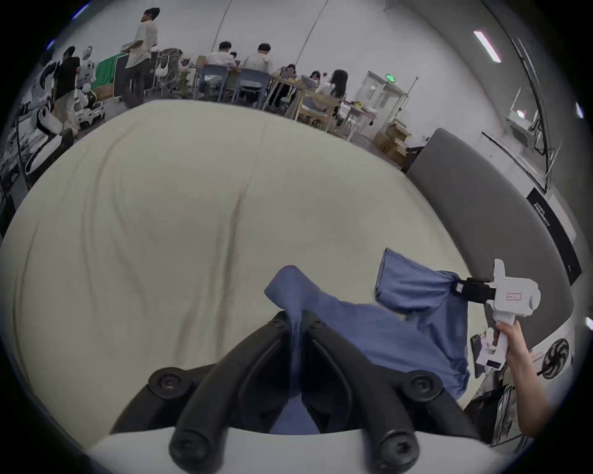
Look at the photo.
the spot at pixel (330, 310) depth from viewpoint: 19.6 centimetres
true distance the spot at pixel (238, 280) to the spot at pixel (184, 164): 33.2 centimetres
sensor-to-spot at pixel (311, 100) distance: 208.1 centimetres
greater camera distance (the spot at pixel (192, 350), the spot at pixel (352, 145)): the spot at pixel (352, 145)
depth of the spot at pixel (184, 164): 35.4 centimetres
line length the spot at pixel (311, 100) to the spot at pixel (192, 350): 292.2 centimetres
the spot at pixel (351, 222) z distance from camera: 43.9 centimetres
